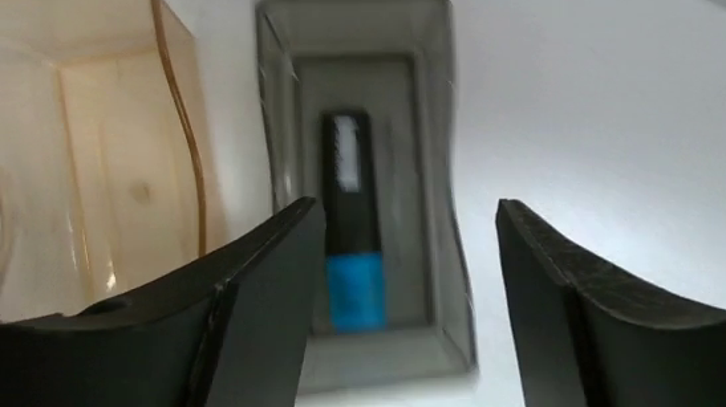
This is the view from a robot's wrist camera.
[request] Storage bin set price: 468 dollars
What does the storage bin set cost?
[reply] The storage bin set costs 468 dollars.
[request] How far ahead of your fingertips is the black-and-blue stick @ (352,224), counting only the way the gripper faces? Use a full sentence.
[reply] The approach-axis offset between the TCP and the black-and-blue stick @ (352,224) is 4.8 cm.
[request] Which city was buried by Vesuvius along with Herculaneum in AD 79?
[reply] Pompeii was buried along with Herculaneum when Vesuvius erupted in AD 79.
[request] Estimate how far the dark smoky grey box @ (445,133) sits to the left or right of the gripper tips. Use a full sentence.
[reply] With respect to the gripper tips, the lateral displacement of the dark smoky grey box @ (445,133) is 1.5 cm to the right.
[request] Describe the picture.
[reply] A gripper's two dark fingers reach over a white surface toward a smoky grey container holding a two-coloured stick-like item, with a clear amber-tinted container on the left.
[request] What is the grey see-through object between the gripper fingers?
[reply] It is a rectangular, open container with a smoky grey tint.
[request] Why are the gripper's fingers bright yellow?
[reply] The gripper's fingers aren't yellow; they are dark, close to black.
